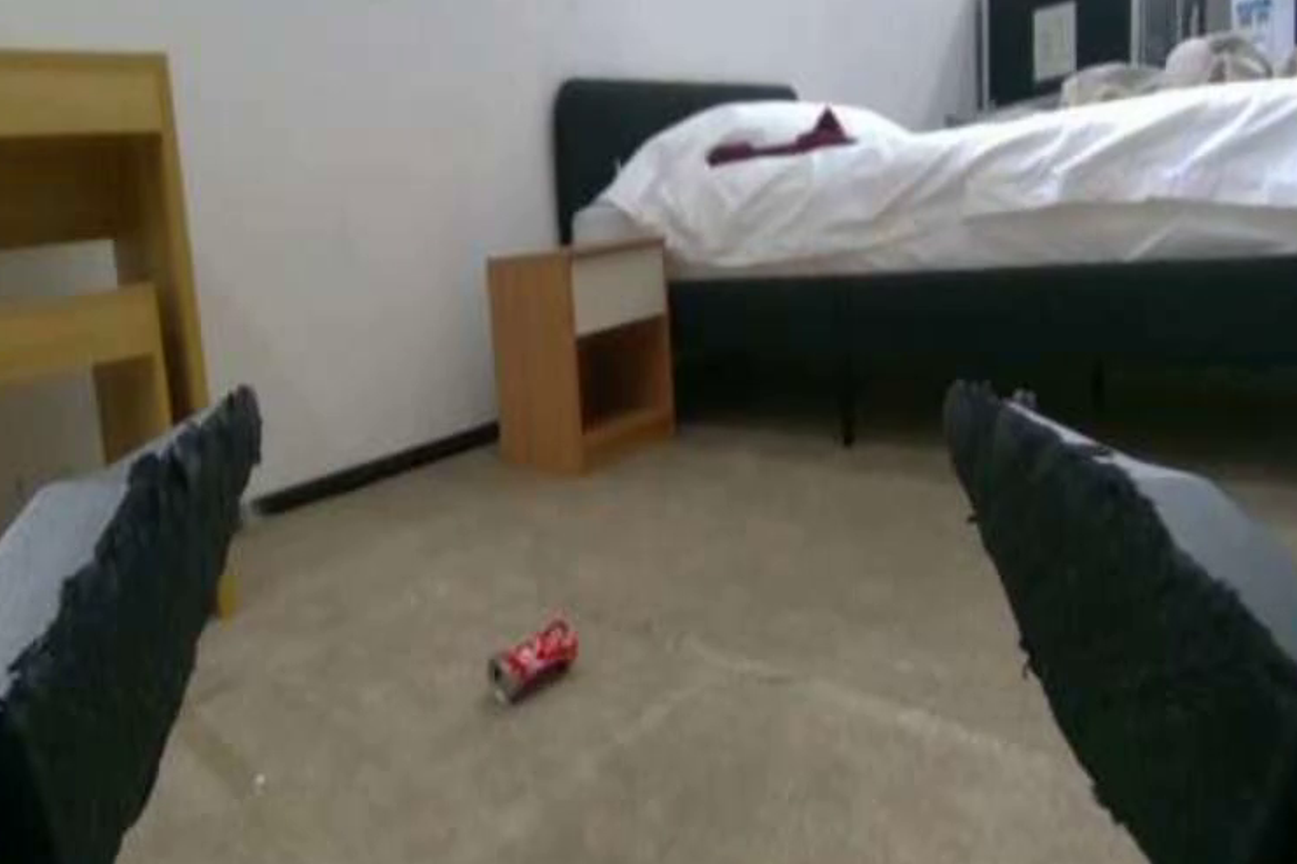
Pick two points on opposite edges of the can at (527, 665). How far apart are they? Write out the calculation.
Physical span ≈ 14.1 cm
Edge pixels: (492, 687), (576, 636)
Span in the image = √((576 − 492)² + (687 − 636)²) = 98 px
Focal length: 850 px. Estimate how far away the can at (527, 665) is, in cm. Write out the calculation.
Distance = focal length × physical span ÷ span in the image = 850 × 14.1 ÷ 98 = 122.3 cm
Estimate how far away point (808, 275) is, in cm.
228.1
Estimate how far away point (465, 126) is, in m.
2.630
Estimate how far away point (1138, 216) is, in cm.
169.5
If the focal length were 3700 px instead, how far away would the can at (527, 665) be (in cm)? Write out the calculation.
Distance = focal length × physical span ÷ span in the image = 3700 × 14.1 ÷ 98 = 532.3 cm
